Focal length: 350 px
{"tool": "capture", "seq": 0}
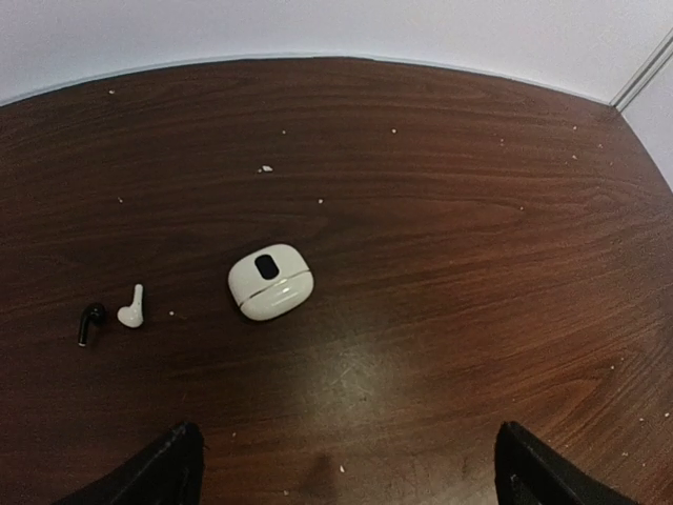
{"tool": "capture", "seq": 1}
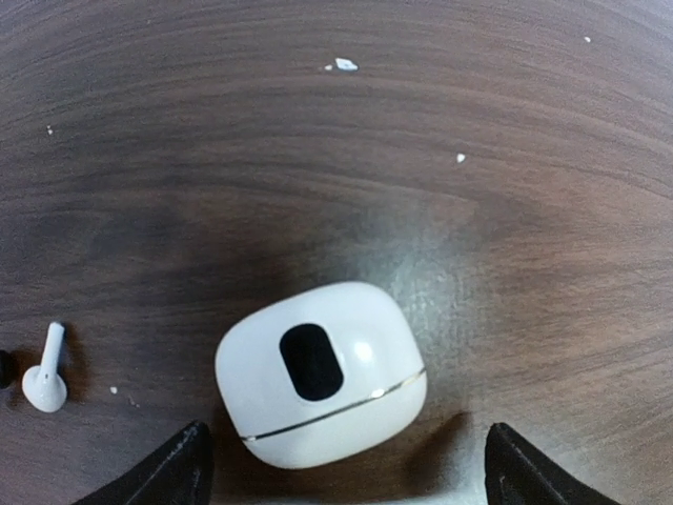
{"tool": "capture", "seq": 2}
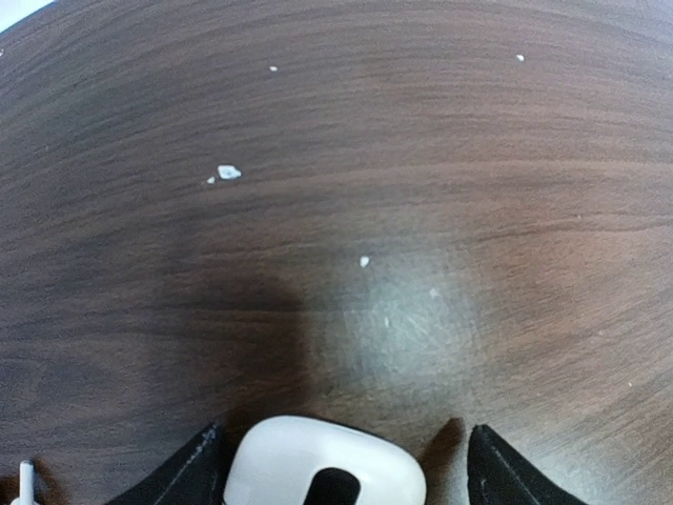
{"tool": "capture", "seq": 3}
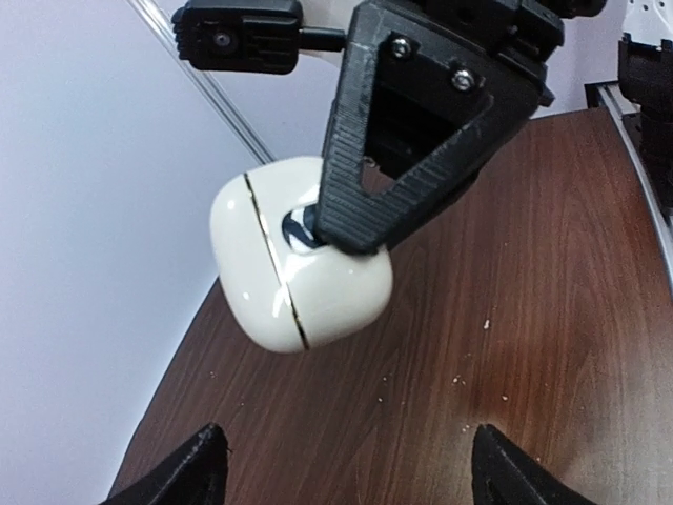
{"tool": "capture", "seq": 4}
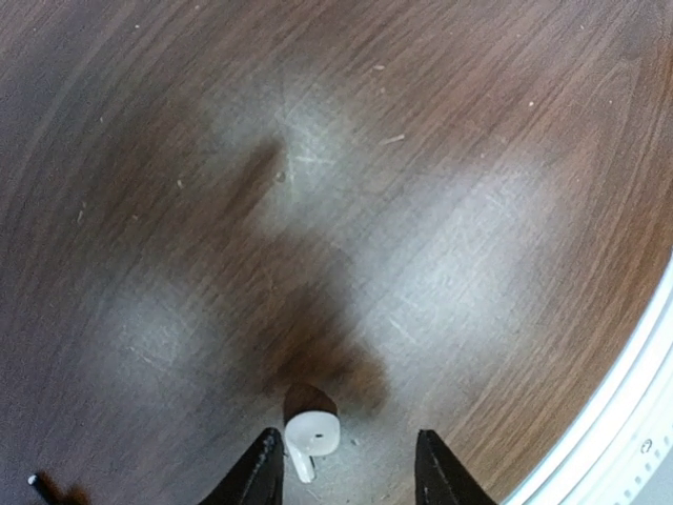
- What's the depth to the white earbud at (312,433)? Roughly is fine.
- 4 in
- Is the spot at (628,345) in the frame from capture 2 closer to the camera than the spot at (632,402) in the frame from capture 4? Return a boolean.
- true
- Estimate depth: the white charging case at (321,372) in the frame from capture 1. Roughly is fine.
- 3 in
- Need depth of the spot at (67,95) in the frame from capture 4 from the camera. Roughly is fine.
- 3 in
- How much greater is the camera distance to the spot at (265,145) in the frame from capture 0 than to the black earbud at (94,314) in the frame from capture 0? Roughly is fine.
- 4 in
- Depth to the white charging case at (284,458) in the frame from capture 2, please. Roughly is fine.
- 3 in
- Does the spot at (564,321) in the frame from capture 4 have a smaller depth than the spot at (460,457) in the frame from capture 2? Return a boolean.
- false
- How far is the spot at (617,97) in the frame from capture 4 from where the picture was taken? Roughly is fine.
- 5 in
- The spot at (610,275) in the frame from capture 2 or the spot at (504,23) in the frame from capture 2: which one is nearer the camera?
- the spot at (610,275) in the frame from capture 2
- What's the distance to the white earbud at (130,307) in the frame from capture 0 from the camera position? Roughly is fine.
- 8 in
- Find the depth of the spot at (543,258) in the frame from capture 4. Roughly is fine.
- 5 in
